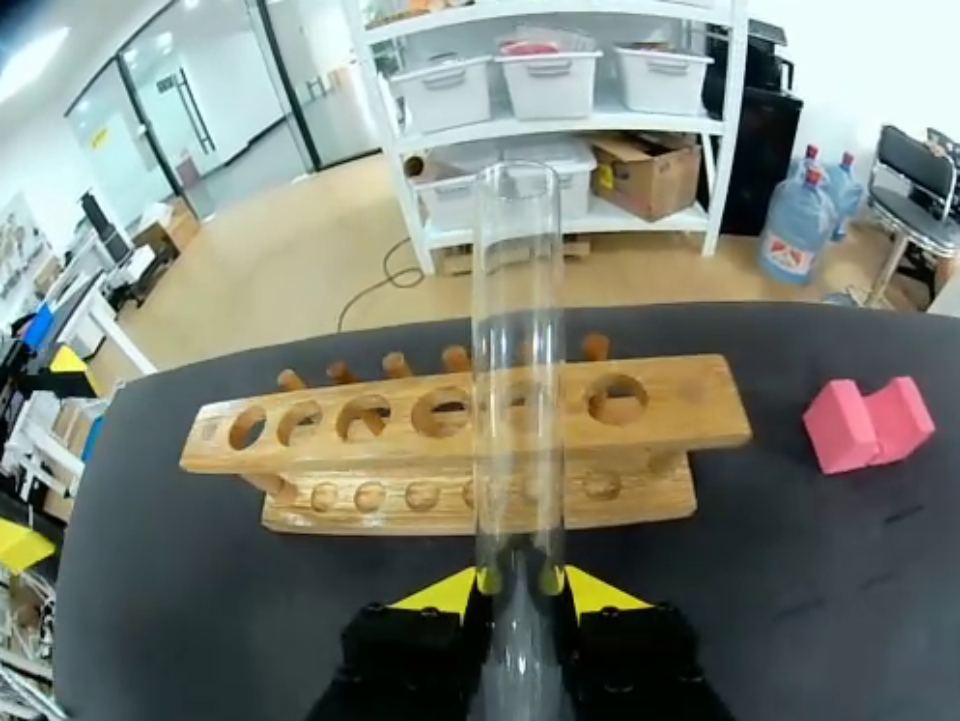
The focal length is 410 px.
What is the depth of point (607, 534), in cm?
19.6
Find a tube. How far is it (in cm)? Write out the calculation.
Position in the image: (516, 244)
Edge pixels: (474, 496), (561, 495)
Size in the image = √((561 − 474)² + (496 − 495)²) = 87 px
Actual size ≈ 2.1 cm
Depth = focal length × actual size / size in the image = 410 × 2.1 / 87 = 9.9 cm
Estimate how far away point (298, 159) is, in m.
2.636
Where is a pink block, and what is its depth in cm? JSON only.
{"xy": [839, 428], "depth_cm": 18.0}
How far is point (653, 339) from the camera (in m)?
0.260
